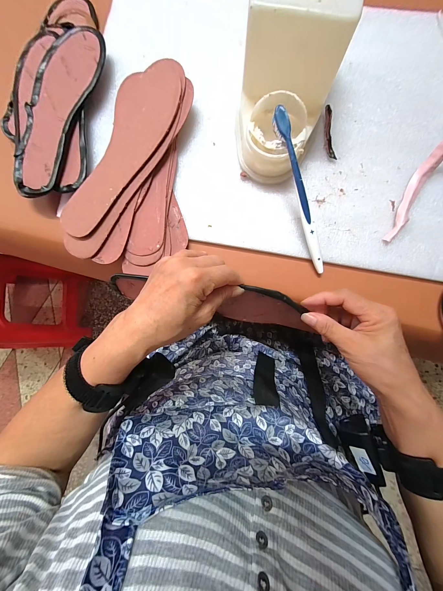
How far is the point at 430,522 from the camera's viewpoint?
20.6cm

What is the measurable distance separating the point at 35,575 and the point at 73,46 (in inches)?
20.60

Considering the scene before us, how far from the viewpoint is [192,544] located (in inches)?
5.53

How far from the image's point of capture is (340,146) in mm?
292

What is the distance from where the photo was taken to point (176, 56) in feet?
1.065

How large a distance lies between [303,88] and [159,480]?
39.1cm

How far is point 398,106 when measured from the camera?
11.63 inches

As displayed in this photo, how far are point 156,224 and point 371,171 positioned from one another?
0.930 ft

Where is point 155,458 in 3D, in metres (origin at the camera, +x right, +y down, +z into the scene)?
(-0.052, 0.128, 0.175)

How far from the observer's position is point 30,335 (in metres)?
0.804

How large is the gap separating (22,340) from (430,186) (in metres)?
1.125

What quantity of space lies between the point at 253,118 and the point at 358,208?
169 mm

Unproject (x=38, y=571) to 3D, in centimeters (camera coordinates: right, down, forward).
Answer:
(-10.7, 16.1, 13.1)

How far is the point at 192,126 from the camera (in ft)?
0.988

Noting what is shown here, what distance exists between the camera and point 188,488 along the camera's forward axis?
0.161 m

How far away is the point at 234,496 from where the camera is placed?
17.3 centimetres

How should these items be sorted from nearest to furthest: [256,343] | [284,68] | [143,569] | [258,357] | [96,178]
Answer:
[143,569], [284,68], [96,178], [258,357], [256,343]

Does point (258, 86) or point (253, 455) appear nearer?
point (253, 455)

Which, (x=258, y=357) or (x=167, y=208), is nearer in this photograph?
(x=167, y=208)

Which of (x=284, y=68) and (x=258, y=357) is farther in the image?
(x=258, y=357)

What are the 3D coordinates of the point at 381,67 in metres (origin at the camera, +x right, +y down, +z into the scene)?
(0.215, -0.306, 0.301)

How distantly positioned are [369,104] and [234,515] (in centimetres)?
47.2

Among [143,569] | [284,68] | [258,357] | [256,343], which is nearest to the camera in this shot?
[143,569]
